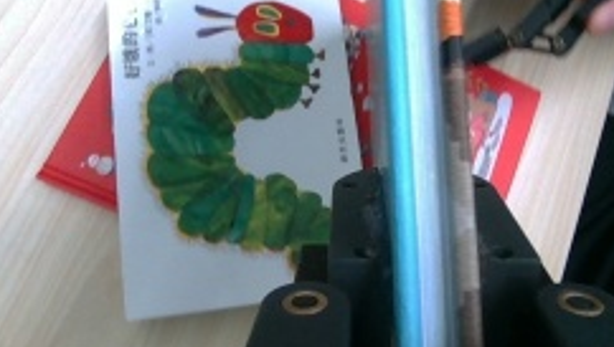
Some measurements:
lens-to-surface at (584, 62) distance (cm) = 37
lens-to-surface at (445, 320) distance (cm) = 7
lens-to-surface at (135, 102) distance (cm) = 30
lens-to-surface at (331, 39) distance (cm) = 32
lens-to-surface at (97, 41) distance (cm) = 33
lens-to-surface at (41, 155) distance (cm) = 31
